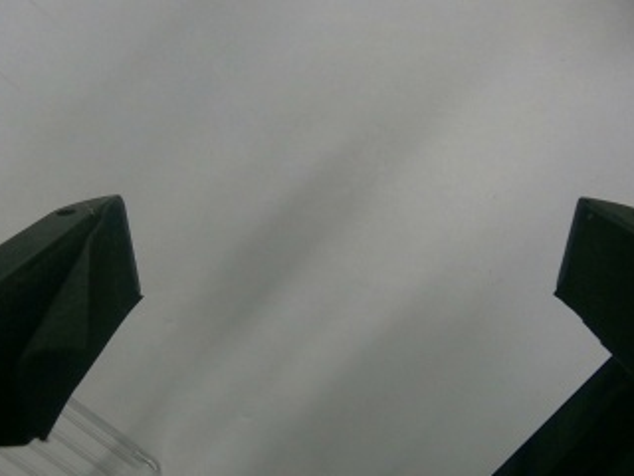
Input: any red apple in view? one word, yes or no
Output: No
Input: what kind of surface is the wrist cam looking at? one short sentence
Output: It's a plain, smooth, light grey or white surface with soft shadows on it.
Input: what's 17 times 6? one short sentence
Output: 17 times 6 is 102.
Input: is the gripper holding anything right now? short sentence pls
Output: No, the jaws are open with nothing between them.
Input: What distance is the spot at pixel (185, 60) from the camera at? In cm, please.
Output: Around 17.3 cm.
